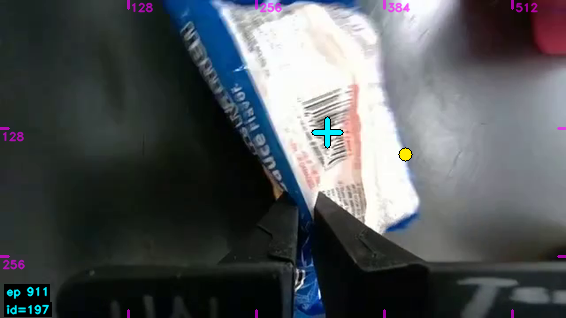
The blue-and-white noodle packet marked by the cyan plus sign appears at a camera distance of 11.8 cm.
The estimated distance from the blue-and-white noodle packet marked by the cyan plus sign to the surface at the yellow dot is 10.6 cm.
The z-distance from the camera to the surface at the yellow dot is 20.0 cm.
